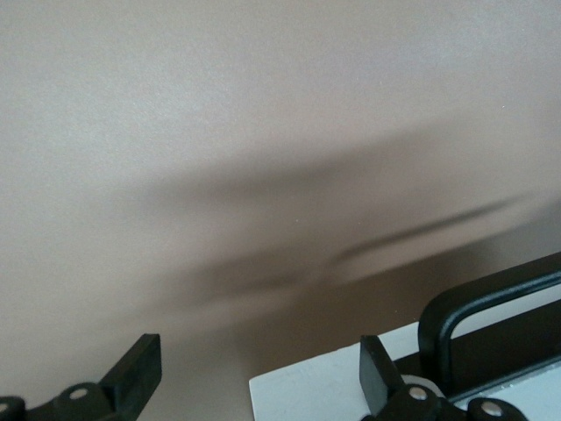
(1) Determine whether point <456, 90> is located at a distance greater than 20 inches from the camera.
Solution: No
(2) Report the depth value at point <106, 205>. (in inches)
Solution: 9.1
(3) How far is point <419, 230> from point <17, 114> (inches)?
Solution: 11.9
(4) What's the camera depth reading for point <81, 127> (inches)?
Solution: 8.6
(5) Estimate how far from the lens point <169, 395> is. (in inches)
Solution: 10.6
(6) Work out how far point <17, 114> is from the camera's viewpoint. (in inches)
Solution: 8.2
